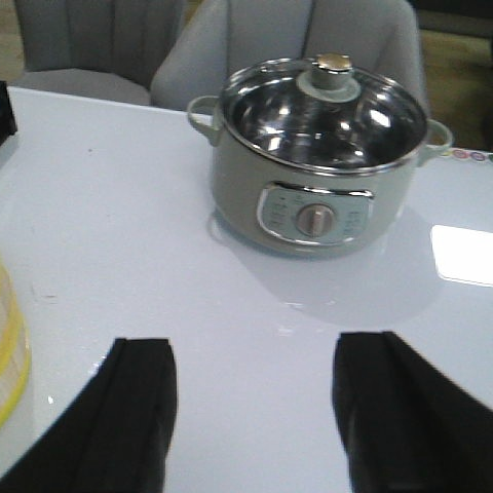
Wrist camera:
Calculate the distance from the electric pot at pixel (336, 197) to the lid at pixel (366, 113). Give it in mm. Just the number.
111

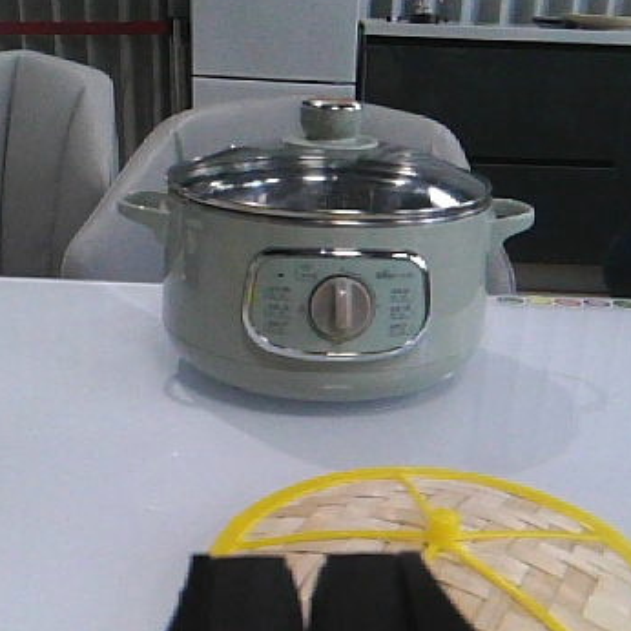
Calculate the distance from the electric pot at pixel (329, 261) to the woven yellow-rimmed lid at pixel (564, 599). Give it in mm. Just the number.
261

